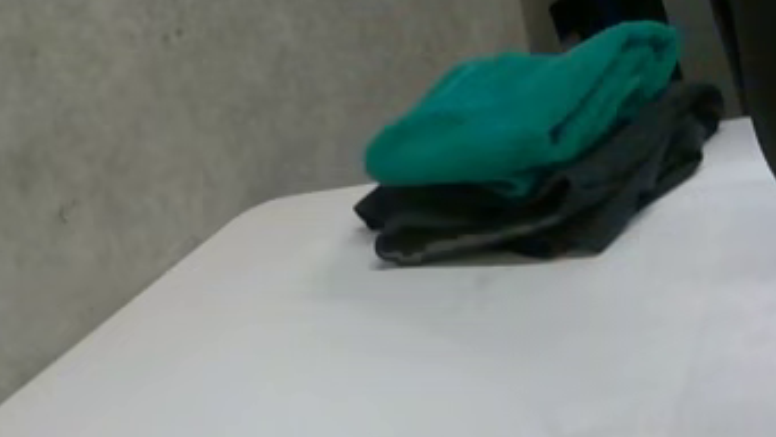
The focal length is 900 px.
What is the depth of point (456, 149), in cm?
63.3
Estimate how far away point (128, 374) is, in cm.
67.8
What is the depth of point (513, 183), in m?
0.608
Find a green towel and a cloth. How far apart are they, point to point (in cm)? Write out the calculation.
Green towel: pixel (508, 117), depth ≈ 61.0 cm
Cloth: pixel (583, 201), depth ≈ 57.2 cm
Difference in the image plane ≈ 6.8 cm
Depth difference = 61.0 - 57.2 = 3.8 cm
Distance = √(difference in the image plane² + depth difference²) = √(6.8² + 3.8²) = 7.8 cm
